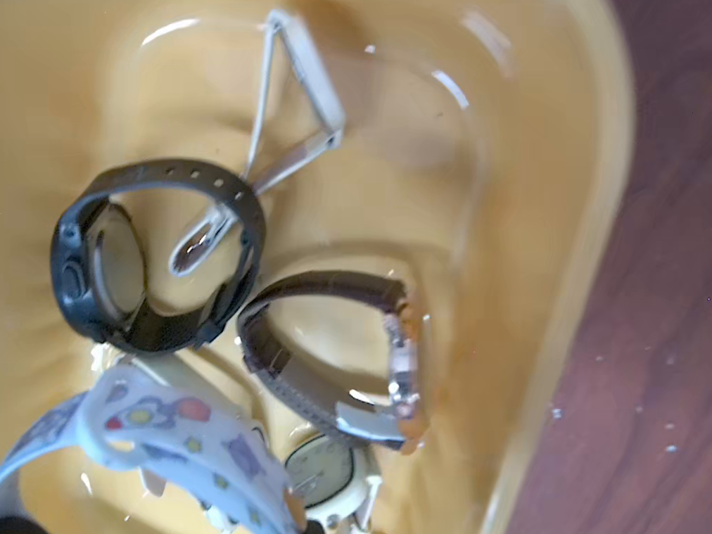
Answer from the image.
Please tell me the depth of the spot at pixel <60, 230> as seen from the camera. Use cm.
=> Somewhere near 13.4 cm.
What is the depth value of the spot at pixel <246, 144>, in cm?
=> 16.6 cm or so.
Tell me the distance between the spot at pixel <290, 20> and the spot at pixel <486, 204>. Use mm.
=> Roughly 84 mm.
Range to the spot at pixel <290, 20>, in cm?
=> Roughly 13.4 cm from the viewpoint.
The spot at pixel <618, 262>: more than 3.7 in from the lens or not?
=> yes
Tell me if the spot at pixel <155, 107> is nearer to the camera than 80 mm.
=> no
